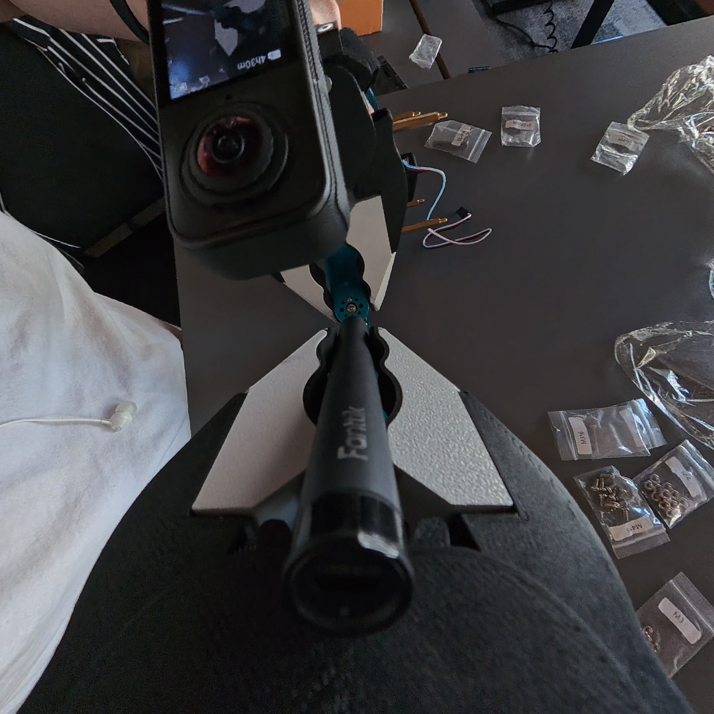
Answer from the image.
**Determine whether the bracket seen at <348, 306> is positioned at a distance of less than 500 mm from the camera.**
Yep

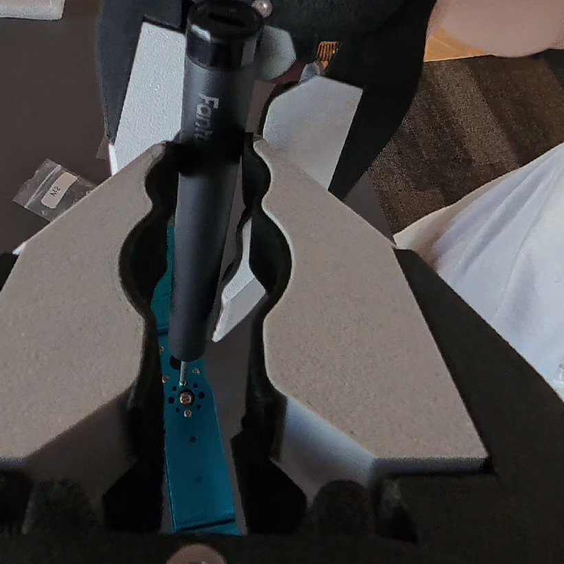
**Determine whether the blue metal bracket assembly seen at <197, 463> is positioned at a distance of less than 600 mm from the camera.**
Yep

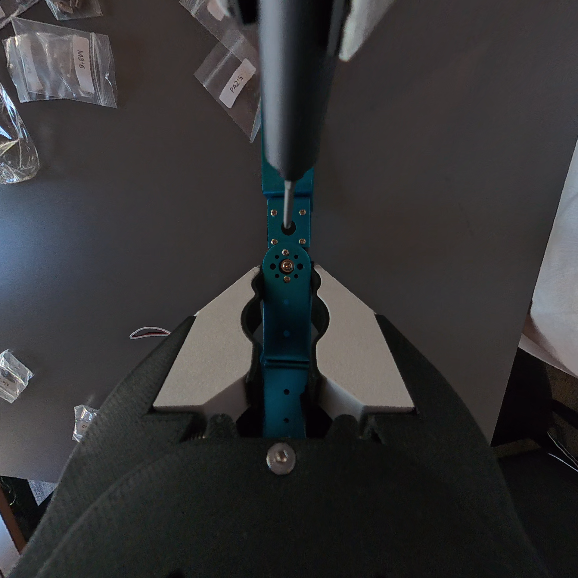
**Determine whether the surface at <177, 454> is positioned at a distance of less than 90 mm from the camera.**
Yep

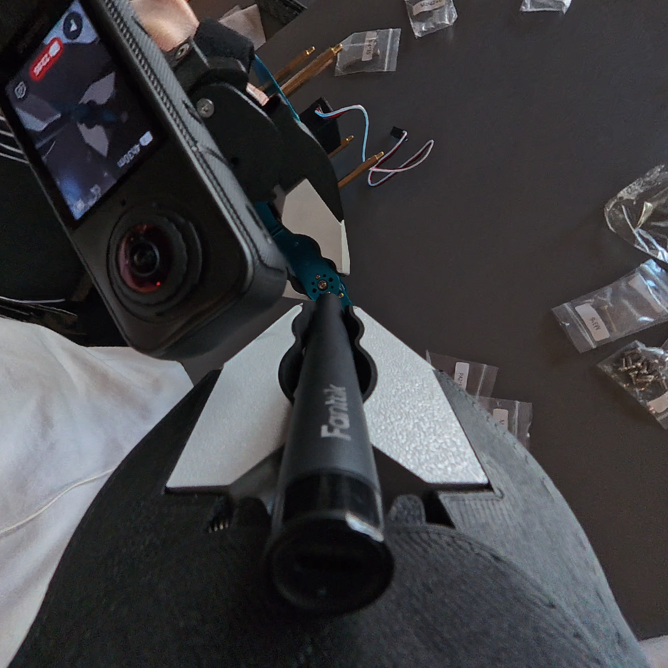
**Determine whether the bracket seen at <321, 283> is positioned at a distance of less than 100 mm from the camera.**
Nope

